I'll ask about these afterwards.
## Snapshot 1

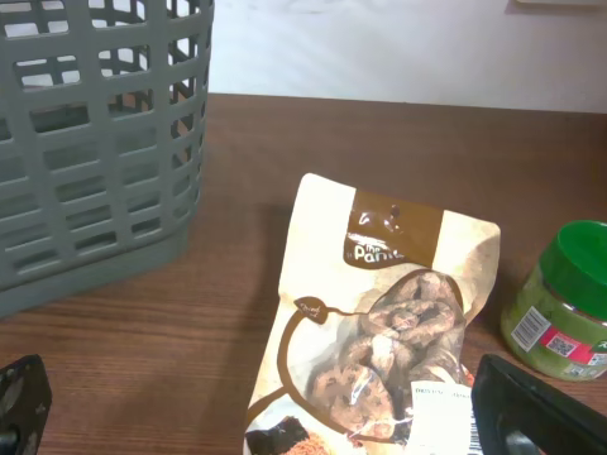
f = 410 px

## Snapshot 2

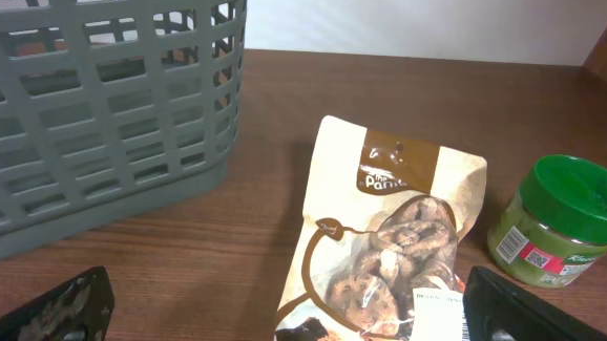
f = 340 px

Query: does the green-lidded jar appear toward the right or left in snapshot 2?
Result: right
